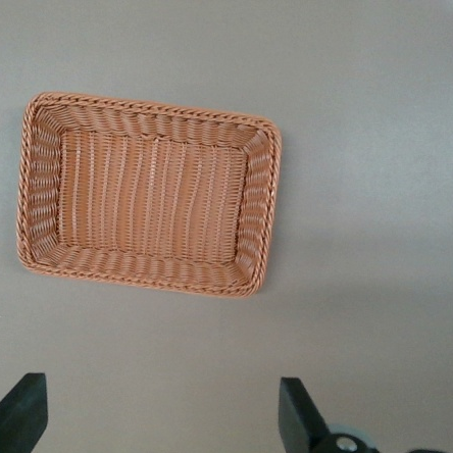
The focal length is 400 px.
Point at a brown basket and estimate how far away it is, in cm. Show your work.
Pixel: (148, 194)
Edge pixels: (20, 178), (273, 210)
Size in pixels = √((273 - 20)² + (210 - 178)²) = 255 px
Physical size ≈ 34.2 cm
Distance from the camera = focal length × physical size / size in pixels = 400 × 34.2 / 255 = 53.6 cm
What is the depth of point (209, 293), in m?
0.549
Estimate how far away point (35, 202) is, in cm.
54.9
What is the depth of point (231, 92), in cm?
57.5
